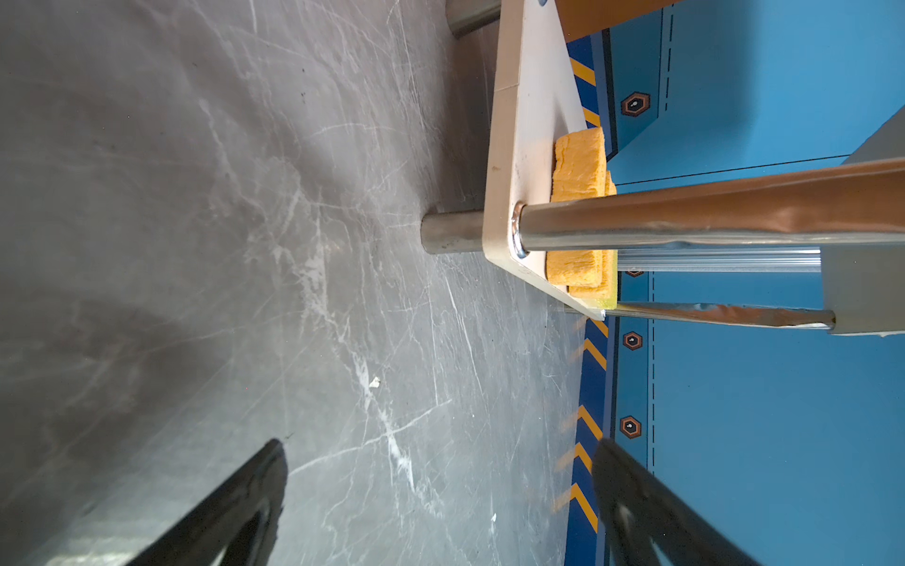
> Does the wavy-edged yellow sponge seen at column 582, row 270 lie closer than 0.21 m to the tips of the claw? Reply YES or NO.
YES
